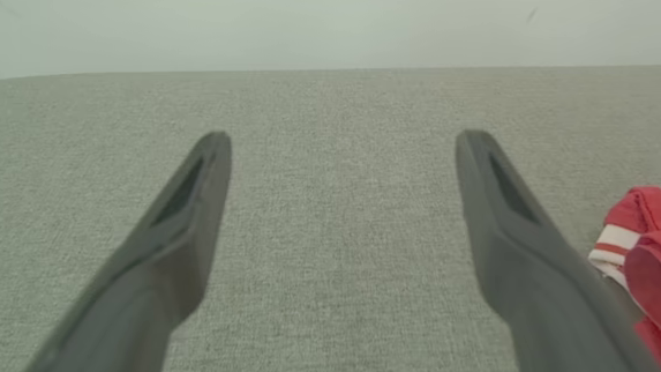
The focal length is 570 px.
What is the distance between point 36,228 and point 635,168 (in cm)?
34.2

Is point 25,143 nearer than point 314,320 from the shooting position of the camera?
No

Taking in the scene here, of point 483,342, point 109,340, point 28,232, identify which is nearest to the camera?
point 109,340

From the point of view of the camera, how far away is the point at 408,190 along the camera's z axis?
0.31 metres

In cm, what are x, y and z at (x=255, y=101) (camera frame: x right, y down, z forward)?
(-5.4, -6.3, 41.1)

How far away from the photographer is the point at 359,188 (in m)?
0.32

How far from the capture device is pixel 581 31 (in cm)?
65.1

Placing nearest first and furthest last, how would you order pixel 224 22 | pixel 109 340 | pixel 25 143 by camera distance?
pixel 109 340
pixel 25 143
pixel 224 22

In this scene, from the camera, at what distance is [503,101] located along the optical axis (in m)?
0.41

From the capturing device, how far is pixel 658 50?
666 mm

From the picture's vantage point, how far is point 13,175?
1.116 feet

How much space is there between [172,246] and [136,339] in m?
0.01

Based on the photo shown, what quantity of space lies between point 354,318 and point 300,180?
101 mm

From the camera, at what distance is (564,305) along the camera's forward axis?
0.245 ft

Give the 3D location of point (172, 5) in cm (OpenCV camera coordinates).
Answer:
(-17.4, -20.0, 60.6)

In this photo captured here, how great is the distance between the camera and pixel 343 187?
0.32 meters

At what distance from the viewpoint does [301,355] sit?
233 mm

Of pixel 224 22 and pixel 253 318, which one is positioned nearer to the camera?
pixel 253 318

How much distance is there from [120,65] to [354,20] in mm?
275

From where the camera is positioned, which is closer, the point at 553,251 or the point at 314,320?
the point at 553,251

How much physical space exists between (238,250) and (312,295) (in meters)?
0.05

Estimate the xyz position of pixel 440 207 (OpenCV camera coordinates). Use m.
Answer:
(0.059, 0.011, 0.302)

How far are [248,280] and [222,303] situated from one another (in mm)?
17
